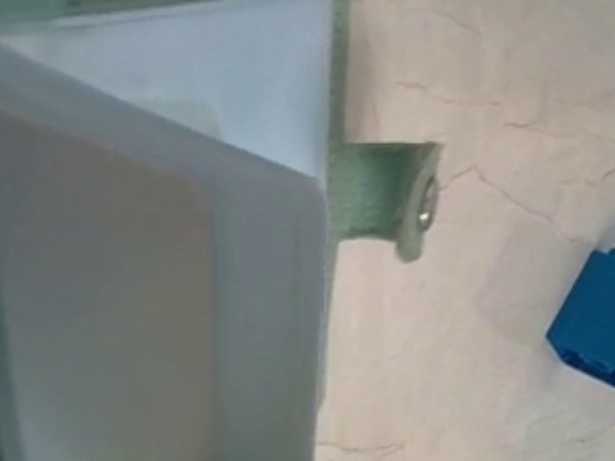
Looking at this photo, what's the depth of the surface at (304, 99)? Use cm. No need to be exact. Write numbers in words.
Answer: fourteen centimetres
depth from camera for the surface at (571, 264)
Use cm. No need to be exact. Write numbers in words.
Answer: thirty centimetres
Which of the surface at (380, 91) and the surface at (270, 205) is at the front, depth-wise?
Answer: the surface at (270, 205)
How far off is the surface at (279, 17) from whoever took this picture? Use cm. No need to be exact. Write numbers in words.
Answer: fourteen centimetres
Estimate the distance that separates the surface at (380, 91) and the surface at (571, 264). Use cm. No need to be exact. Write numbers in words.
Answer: fifteen centimetres
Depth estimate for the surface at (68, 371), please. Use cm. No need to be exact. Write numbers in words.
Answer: ten centimetres
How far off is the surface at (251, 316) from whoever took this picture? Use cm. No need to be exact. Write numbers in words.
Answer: eight centimetres
